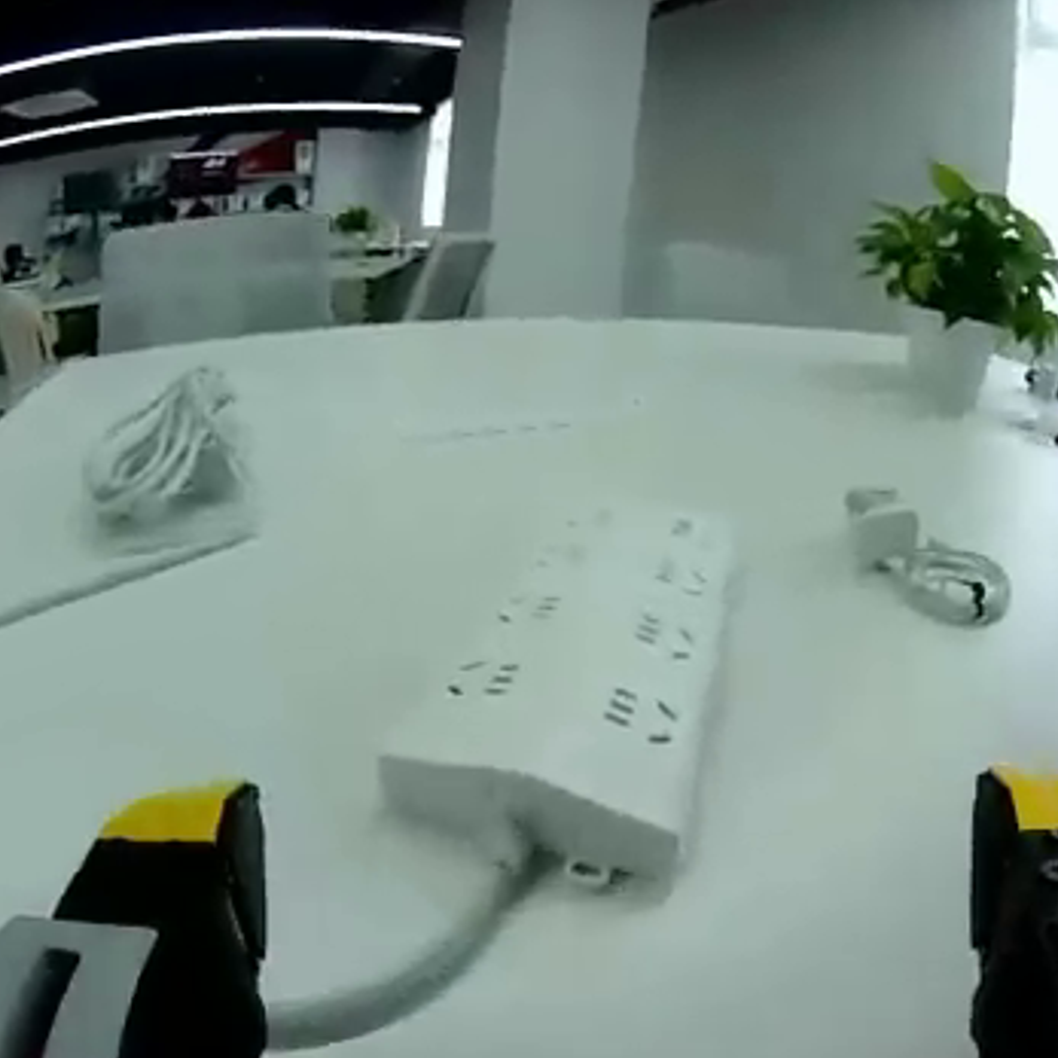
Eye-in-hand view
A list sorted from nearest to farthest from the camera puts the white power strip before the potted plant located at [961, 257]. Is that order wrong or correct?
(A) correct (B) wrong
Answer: A
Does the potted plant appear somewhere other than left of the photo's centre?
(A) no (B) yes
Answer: B
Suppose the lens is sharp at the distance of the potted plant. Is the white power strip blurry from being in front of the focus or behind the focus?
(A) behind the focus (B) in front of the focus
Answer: B
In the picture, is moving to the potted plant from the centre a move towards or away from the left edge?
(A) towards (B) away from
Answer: B
